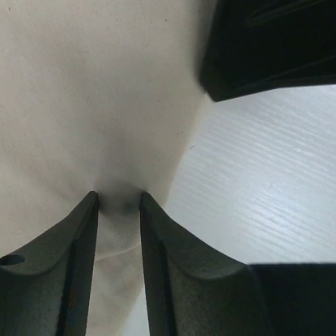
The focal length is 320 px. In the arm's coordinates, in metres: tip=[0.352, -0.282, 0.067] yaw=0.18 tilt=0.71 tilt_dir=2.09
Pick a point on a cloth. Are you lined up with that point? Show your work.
Cloth: at (19, 110)
Where the gripper would land if lowered straight down: (124, 198)
Offset right in the picture ≈ -0.048 m
Offset up in the picture ≈ 0.043 m
Picture right, in the arm's axes = (cos(yaw), sin(yaw)) = (cos(0.18), sin(0.18)) = (0.984, 0.179)
Picture up, in the arm's axes = (-sin(yaw), cos(yaw)) = (-0.179, 0.984)
Move = offset right * picture right + offset up * picture up = -0.048 * (0.984, 0.179) + 0.043 * (-0.179, 0.984) = (-0.055, 0.034) m
New position = tip + move = (0.352, -0.282) + (-0.055, 0.034) = (0.297, -0.248) m
Distance to move = sqrt((-0.055)^2 + 0.034^2) = 0.065 m
Lined up (within 0.02 m)? 0.065 >= 0.02, so no
